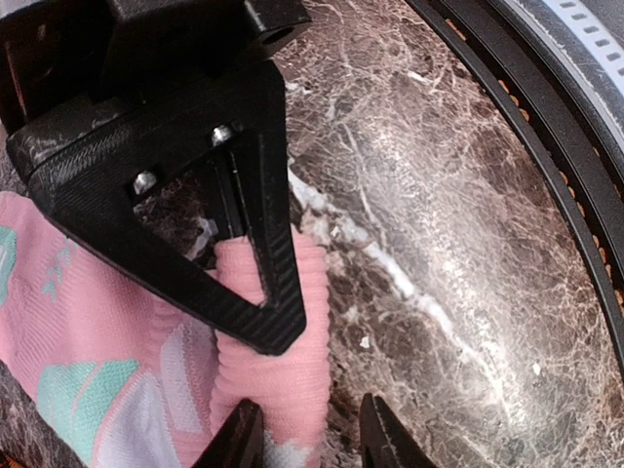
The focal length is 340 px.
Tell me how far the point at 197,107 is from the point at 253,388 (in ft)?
0.254

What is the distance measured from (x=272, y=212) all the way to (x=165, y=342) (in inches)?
2.56

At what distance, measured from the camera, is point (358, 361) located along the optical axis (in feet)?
0.370

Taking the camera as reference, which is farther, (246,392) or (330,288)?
(330,288)

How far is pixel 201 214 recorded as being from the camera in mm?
132

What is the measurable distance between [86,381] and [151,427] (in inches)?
1.21

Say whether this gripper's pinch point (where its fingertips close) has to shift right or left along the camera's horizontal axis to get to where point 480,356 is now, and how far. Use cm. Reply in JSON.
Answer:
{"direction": "right", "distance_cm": 6.2}

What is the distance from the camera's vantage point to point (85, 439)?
90 millimetres

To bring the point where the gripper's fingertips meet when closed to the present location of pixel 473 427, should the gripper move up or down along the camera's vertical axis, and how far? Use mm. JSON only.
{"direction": "down", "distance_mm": 18}

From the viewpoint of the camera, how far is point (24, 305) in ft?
0.393

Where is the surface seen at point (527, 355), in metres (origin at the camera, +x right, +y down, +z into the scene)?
(0.086, 0.046, 0.103)

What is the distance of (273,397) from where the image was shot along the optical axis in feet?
0.296

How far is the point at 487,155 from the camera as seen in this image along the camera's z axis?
121 millimetres

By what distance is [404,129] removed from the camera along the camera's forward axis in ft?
0.421

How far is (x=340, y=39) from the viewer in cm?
14.3

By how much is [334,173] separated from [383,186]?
2.0 centimetres

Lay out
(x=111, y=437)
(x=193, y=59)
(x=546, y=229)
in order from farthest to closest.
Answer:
(x=546, y=229) > (x=111, y=437) > (x=193, y=59)

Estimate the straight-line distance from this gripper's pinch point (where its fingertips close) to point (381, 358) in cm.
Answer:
3.3

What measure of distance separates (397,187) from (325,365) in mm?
70

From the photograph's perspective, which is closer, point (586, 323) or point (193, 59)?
point (193, 59)

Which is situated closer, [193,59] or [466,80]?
[193,59]

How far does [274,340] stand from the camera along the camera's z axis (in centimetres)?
9.1

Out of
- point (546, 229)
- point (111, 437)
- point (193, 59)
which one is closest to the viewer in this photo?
point (193, 59)

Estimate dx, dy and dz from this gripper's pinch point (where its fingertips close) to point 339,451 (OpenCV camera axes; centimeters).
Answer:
(1.1, 2.6, 1.4)

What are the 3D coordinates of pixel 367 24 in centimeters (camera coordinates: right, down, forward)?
(3.2, -10.5, 14.3)

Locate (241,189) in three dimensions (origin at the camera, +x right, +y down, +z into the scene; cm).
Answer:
(-1.8, -1.3, 9.3)

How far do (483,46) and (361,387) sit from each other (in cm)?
16.6
